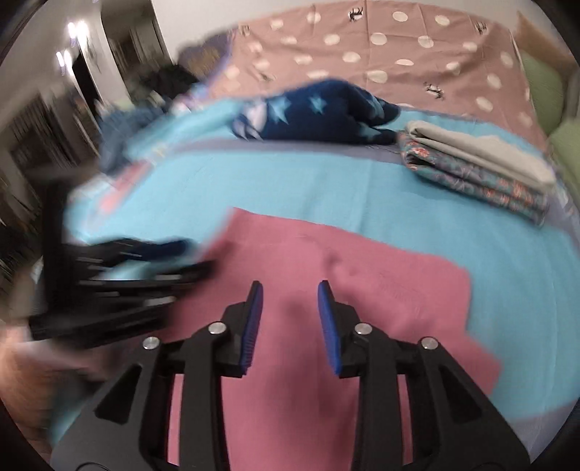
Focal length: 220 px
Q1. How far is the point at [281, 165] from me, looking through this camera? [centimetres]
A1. 27.2

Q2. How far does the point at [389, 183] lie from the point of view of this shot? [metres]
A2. 0.218

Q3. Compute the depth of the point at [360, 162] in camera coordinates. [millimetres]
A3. 252

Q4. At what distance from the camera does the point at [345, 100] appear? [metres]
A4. 0.272

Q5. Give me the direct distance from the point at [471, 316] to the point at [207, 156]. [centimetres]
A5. 40.2

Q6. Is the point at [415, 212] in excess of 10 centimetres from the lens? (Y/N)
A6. Y.

